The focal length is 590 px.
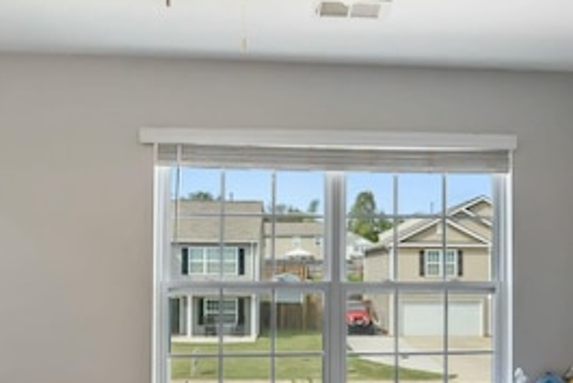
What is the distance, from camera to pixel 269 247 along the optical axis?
2987 millimetres

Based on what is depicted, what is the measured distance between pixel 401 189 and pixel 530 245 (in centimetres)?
71

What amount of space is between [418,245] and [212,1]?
1517mm

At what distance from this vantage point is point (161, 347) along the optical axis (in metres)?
2.87

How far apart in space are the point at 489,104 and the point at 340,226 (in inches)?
38.0

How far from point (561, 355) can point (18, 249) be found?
2.67 meters

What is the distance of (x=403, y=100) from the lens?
9.78ft

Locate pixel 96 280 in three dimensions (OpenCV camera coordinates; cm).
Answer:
(-88, 43, 283)

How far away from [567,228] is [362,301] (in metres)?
1.11

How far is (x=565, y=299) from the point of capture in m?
2.87

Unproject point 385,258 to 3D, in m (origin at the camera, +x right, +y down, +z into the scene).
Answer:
(0.52, 0.35, 2.99)

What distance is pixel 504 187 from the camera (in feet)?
9.90

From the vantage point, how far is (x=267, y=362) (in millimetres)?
2908

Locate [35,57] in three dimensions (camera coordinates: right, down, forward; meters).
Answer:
(-1.16, -0.61, 2.97)

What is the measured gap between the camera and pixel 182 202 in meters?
3.01

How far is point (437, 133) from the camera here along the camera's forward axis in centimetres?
294

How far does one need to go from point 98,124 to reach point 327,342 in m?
1.53

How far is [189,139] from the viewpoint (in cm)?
290
